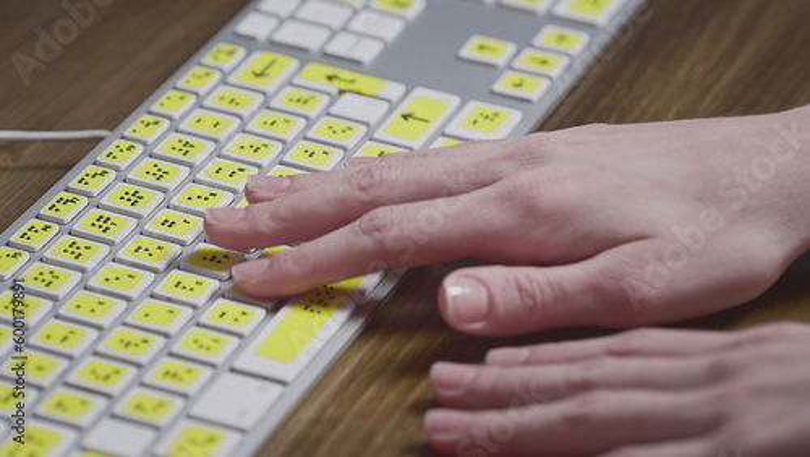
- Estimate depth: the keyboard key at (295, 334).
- 59.4 centimeters
